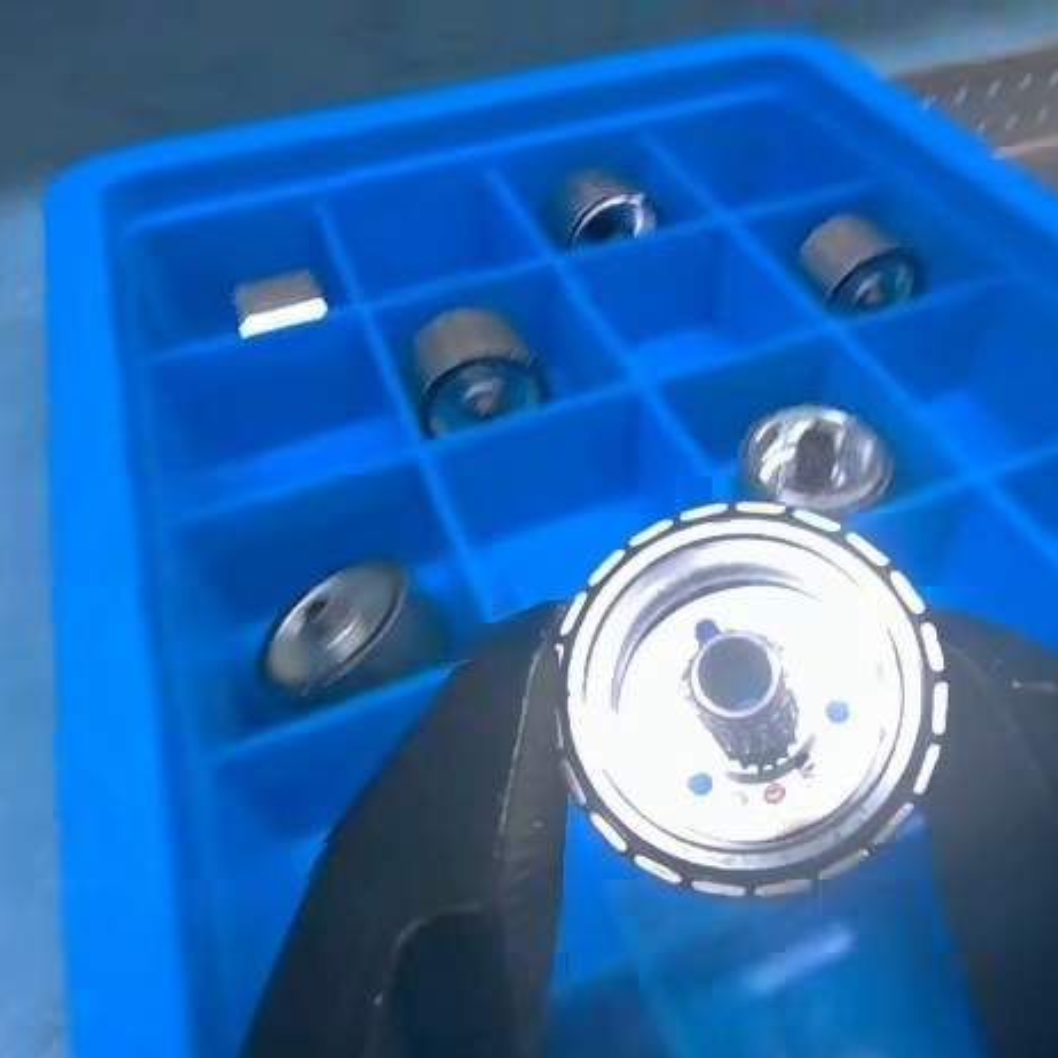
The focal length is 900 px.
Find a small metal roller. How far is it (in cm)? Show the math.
Pixel: (479, 372)
Endpoints: (419, 382), (526, 347)
Apparent size = sqrt((526 - 419)^2 + (382 - 347)^2) = 113 px
Real size: about 2.7 cm
Distance = focal length * real size / apparent size = 900 * 2.7 / 113 = 21.5 cm
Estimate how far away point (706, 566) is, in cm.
9.8
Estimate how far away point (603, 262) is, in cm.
24.0
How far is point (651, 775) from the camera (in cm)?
9.2
